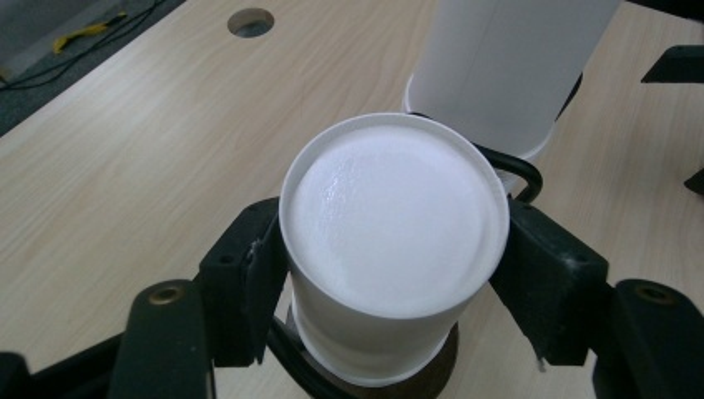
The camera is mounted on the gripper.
Give me the range from the camera to the spot at pixel (75, 326).

23.4cm

I want the one farther from the camera, the spot at pixel (298, 72) or the spot at pixel (573, 320).

The spot at pixel (298, 72)

The spot at pixel (638, 155) vs the spot at pixel (336, 243): is the first one farther from the camera? Write 1 for yes and 0 for no.

1

Please report the distance between the lens and the spot at pixel (178, 208).

27.6cm

what's the real distance the spot at pixel (298, 72) to the spot at pixel (178, 208)

16.7cm

what is distance of the spot at pixel (562, 315) to the camera

7.0cm

Distance between the spot at pixel (638, 155) and the spot at pixel (336, 243) please

33.3cm

